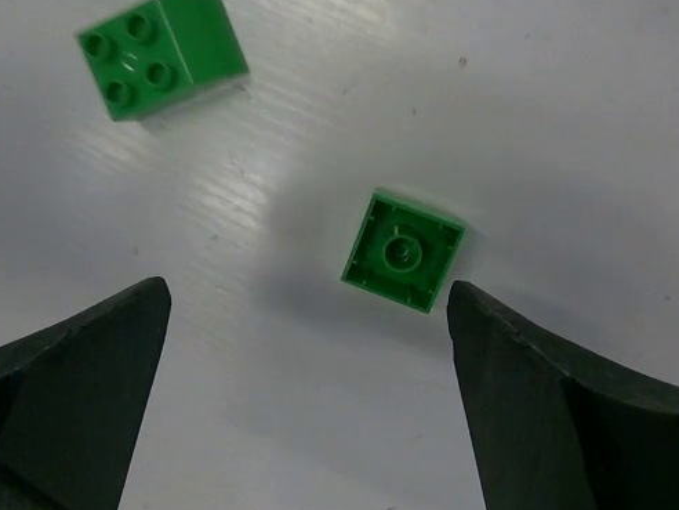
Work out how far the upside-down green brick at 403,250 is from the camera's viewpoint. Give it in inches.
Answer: 7.3 in.
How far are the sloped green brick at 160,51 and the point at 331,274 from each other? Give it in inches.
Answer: 3.9 in.
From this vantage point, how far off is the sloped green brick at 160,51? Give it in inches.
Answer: 6.8 in.
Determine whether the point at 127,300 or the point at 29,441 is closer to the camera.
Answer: The point at 29,441.
